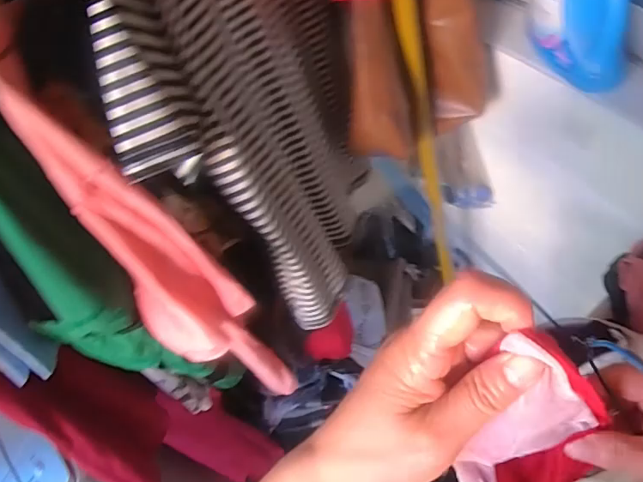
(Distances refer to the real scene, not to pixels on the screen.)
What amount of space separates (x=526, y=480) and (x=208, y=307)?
0.34 meters

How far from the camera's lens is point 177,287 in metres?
0.47

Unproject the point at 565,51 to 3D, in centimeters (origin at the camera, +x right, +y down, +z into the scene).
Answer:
(30.6, -26.7, 62.7)

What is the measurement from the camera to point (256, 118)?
52.9 centimetres

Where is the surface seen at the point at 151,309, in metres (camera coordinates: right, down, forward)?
(-0.168, 0.058, 0.492)

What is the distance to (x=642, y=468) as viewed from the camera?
0.22 m

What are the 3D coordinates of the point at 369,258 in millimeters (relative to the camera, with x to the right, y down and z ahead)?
(129, 46, 1403)

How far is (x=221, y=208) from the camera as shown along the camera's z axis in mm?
520

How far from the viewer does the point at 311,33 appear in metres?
0.63

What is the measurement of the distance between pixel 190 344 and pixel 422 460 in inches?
14.67

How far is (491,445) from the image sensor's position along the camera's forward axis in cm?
20.8

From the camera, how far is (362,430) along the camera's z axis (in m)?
0.21

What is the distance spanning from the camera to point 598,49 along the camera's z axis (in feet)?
1.90

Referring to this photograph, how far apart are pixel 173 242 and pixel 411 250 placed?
3.041ft

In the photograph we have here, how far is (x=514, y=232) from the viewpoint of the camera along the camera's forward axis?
1.02 meters
